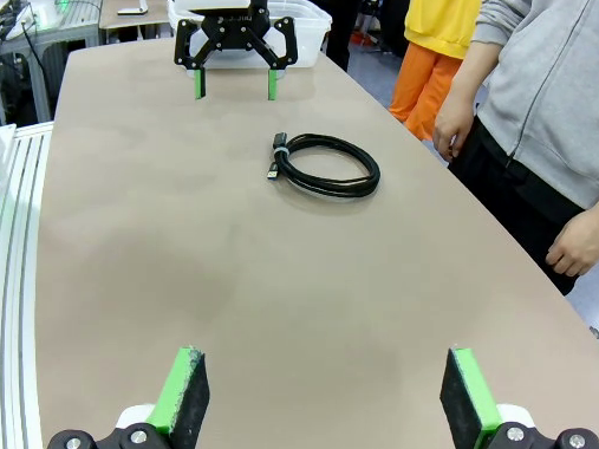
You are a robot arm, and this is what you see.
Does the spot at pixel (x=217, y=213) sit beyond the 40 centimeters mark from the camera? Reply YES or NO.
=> YES
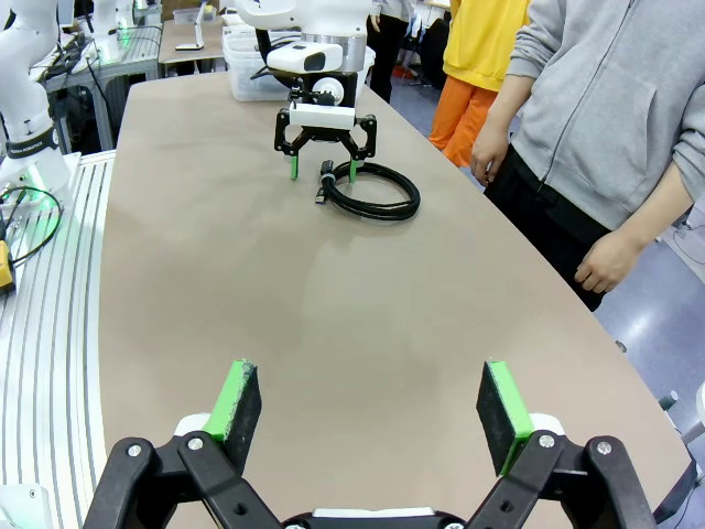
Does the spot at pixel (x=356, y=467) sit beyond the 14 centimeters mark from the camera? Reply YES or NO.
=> YES
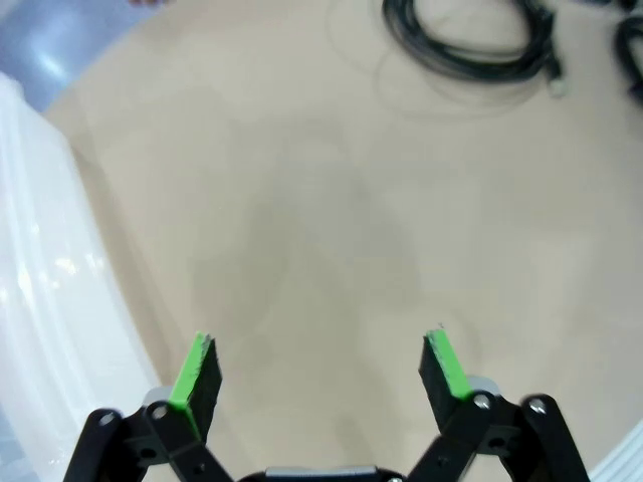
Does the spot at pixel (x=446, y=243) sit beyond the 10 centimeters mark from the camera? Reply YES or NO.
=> YES
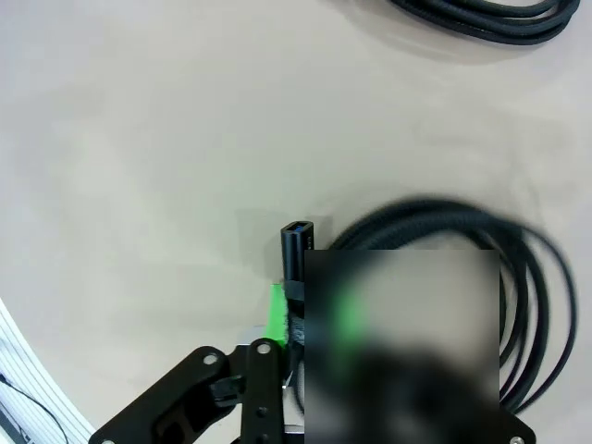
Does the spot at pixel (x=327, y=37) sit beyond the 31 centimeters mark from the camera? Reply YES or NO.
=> NO
